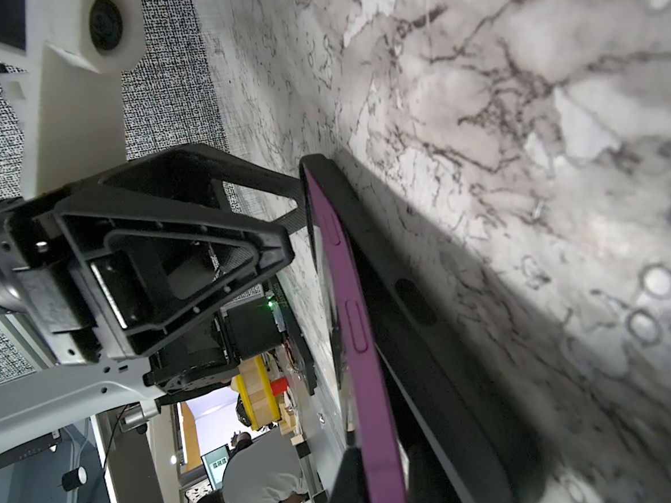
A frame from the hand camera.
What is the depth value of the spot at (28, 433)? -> around 402 mm
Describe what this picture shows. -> A black robotic gripper is beside a slim purple-edged object and a black piece on a marble-patterned surface, with a cluttered room in the background.
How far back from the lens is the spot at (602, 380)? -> around 64 mm
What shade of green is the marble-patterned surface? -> It's not green; it's greyish white with dark veins.
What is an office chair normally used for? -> Sitting at a desk
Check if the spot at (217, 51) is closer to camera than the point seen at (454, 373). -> no
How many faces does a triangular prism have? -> A triangular prism has five faces.
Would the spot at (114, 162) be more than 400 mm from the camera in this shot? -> no
